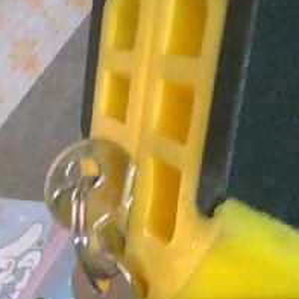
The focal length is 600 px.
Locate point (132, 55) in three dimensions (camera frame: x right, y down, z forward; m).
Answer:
(-0.003, -0.014, 0.093)

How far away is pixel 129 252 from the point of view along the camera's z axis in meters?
0.089

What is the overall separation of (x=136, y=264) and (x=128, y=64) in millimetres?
31

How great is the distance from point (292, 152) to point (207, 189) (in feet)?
0.036

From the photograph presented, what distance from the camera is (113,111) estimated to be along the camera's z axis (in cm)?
10.0

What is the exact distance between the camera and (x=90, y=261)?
0.091 metres

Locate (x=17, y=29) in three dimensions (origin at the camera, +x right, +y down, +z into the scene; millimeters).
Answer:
(-175, -158, 811)

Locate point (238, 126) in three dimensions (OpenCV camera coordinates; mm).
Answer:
(10, -2, 67)

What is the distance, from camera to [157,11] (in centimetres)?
8.6

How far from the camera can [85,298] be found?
9.4cm

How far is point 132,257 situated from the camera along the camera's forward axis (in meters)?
0.089

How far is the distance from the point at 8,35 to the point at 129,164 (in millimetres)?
746

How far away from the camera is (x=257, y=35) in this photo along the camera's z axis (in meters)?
0.066

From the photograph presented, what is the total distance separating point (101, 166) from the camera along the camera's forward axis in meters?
0.094

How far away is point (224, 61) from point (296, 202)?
1.9 centimetres

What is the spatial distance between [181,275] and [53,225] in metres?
0.379

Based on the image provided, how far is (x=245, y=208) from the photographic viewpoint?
0.070 meters
